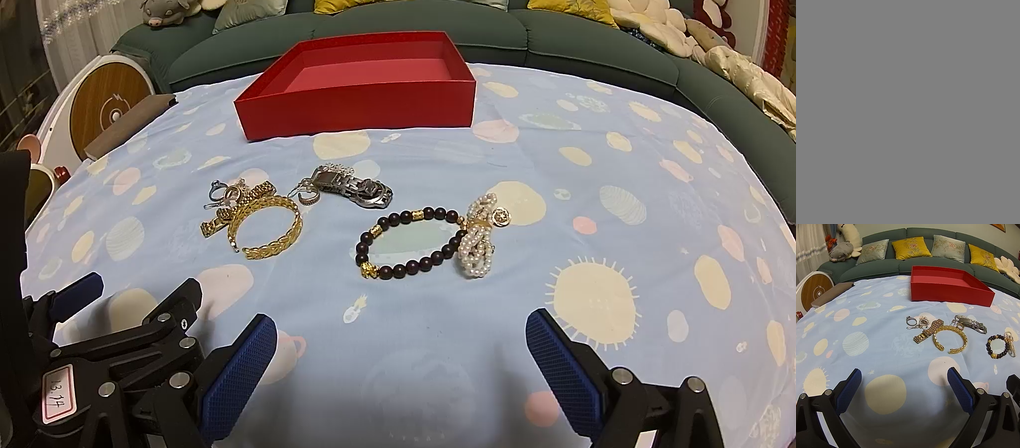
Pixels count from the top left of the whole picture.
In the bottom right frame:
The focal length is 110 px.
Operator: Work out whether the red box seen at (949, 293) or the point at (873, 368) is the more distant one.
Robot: the red box seen at (949, 293)
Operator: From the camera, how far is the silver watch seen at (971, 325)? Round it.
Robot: ~18 cm
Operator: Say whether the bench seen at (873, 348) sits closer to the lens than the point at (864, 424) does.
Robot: no
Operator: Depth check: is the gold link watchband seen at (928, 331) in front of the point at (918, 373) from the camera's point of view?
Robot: no
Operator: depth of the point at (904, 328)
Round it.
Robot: ~20 cm
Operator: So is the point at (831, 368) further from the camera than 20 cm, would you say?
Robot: no
